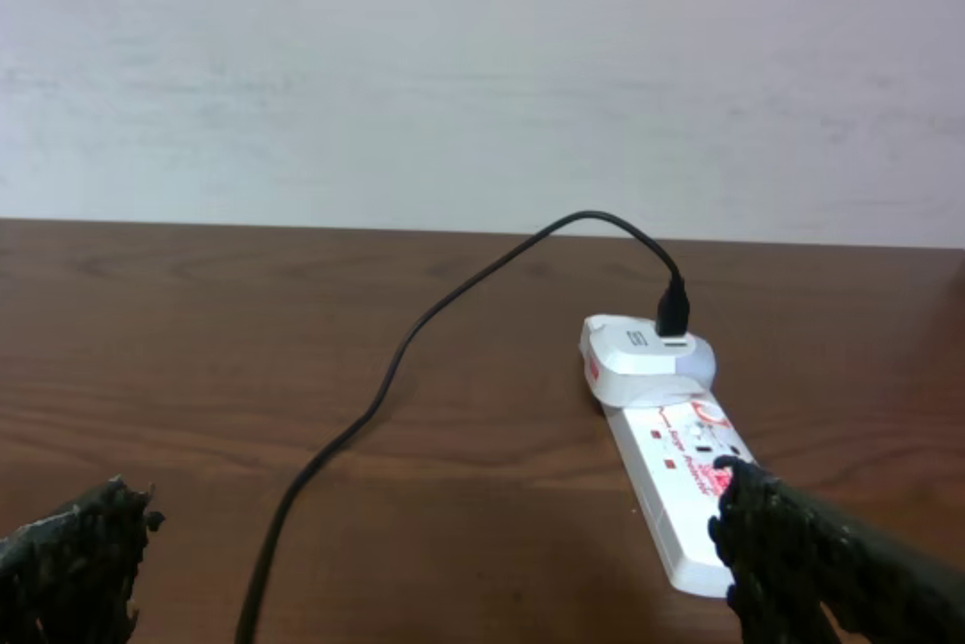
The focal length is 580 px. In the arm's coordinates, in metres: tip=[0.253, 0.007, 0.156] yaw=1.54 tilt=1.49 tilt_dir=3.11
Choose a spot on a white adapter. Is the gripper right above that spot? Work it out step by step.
White adapter: pixel (647, 369)
Spot straight below the gripper: below the picture
Offset right in the picture ≈ 0.132 m
Offset up in the picture ≈ 0.211 m
Picture right, in the arm's axes = (cos(yaw), sin(yaw)) = (cos(1.54), sin(1.54)) = (0.031, 1.000)
Picture up, in the arm's axes = (-sin(yaw), cos(yaw)) = (-1.000, 0.031)
Move = offset right · picture right + offset up · picture up = 0.132 · (0.031, 1.000) + 0.211 · (-1.000, 0.031) = (-0.207, 0.139) m
Target = tip + move = (0.253, 0.007) + (-0.207, 0.139) = (0.046, 0.146) m
Length of the move = √((-0.207)² + 0.139²) = 0.249 m
Lined up (within 0.02 m)? 0.249 ≥ 0.02, so no
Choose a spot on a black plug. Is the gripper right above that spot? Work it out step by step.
Black plug: pixel (672, 321)
Spot straight below the gripper: below the picture
Offset right in the picture ≈ 0.150 m
Offset up in the picture ≈ 0.232 m
Picture right, in the arm's axes = (cos(yaw), sin(yaw)) = (cos(1.54), sin(1.54)) = (0.031, 1.000)
Picture up, in the arm's axes = (-sin(yaw), cos(yaw)) = (-1.000, 0.031)
Move = offset right · picture right + offset up · picture up = 0.150 · (0.031, 1.000) + 0.232 · (-1.000, 0.031) = (-0.227, 0.157) m
Target = tip + move = (0.253, 0.007) + (-0.227, 0.157) = (0.026, 0.164) m
Length of the move = √((-0.227)² + 0.157²) = 0.276 m
Lined up (within 0.02 m)? 0.276 ≥ 0.02, so no
